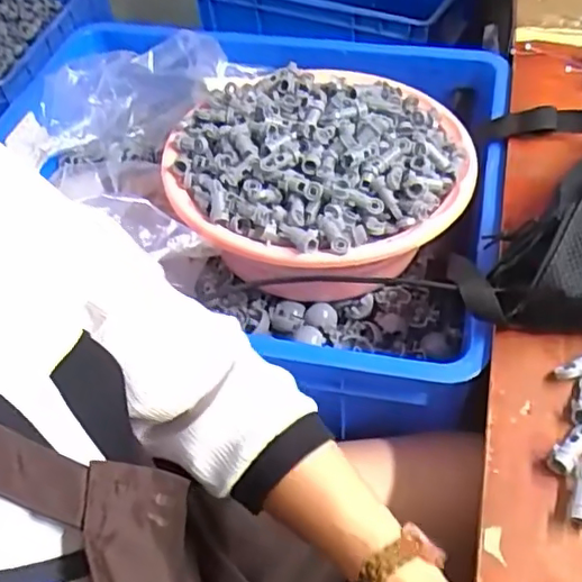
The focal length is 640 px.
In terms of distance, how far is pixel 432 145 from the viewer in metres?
0.70

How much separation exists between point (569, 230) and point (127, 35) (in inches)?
33.16

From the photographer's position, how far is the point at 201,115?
30.72 inches

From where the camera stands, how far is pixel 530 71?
856mm

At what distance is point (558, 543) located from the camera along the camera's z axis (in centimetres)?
42.7

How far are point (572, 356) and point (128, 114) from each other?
77.0 cm

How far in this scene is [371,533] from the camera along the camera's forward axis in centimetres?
36.3

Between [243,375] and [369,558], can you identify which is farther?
[243,375]

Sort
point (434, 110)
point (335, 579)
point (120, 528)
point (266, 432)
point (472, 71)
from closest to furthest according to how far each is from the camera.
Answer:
point (120, 528) → point (266, 432) → point (335, 579) → point (434, 110) → point (472, 71)

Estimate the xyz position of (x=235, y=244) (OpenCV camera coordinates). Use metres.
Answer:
(-0.055, -0.046, 0.630)

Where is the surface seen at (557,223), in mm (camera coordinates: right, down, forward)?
(216, -55, 519)

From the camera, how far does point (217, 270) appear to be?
0.77m

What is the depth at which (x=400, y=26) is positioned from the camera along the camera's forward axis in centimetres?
150.2

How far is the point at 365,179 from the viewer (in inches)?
26.06

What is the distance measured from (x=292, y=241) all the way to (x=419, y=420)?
206mm

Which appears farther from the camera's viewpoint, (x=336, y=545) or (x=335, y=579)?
(x=335, y=579)

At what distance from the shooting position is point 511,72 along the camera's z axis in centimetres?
87.2

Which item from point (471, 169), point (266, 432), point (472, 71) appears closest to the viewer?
point (266, 432)

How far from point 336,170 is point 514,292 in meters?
0.23

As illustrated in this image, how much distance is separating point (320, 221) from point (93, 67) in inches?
24.05

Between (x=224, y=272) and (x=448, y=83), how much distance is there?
0.45 meters

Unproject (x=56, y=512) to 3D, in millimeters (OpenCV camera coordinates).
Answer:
(-89, 84, 243)

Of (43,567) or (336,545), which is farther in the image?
(336,545)
